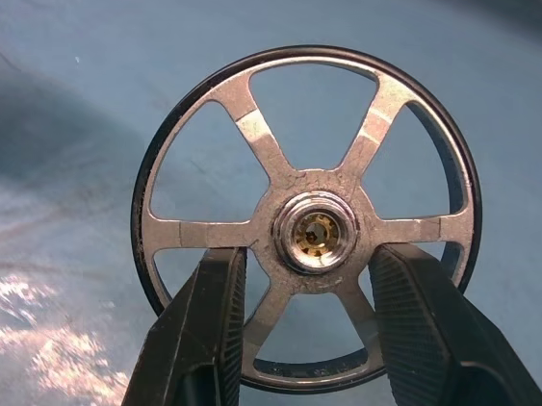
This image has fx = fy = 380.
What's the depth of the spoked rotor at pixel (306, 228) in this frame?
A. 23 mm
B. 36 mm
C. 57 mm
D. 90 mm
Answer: D.
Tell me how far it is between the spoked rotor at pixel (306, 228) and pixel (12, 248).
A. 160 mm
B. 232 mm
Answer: A.
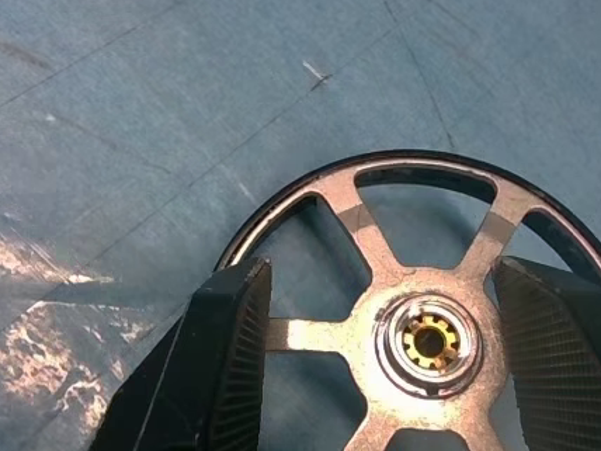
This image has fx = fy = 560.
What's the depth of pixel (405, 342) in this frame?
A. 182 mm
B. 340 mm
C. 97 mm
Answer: C.
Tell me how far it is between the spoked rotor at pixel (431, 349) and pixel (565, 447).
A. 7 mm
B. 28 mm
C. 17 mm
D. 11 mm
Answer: B.
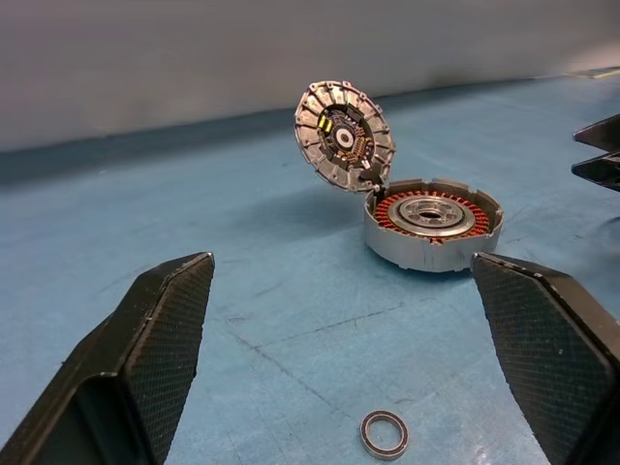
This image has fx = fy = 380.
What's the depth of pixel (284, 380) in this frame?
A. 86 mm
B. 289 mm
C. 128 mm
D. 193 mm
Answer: D.
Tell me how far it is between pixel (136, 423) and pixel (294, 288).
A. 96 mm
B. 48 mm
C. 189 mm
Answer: C.
